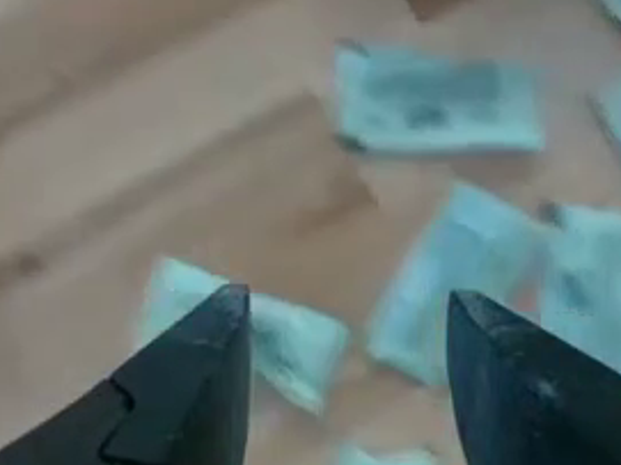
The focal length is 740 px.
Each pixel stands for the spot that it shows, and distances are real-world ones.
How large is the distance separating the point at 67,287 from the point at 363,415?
104 millimetres

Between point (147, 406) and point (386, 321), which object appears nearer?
point (147, 406)

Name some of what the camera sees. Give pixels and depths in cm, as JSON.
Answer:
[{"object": "loose sachets", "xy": [436, 99], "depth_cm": 23.9}]

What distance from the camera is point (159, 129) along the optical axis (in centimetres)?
23.9

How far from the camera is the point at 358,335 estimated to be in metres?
0.24

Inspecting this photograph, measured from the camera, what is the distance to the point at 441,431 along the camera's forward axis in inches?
9.50

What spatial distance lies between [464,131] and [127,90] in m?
0.11

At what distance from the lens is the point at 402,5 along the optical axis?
0.786ft

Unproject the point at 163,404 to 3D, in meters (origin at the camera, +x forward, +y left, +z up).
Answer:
(0.071, 0.014, -0.016)

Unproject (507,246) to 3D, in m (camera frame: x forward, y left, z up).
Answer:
(0.240, -0.063, -0.004)

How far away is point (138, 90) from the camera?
0.24 metres

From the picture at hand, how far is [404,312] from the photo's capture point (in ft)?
0.79

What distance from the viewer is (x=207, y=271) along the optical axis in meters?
0.24

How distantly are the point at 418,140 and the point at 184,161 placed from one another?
0.08 meters

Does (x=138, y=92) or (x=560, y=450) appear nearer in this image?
(x=560, y=450)

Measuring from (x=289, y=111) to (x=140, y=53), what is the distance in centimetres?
5.2

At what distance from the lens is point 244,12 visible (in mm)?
239
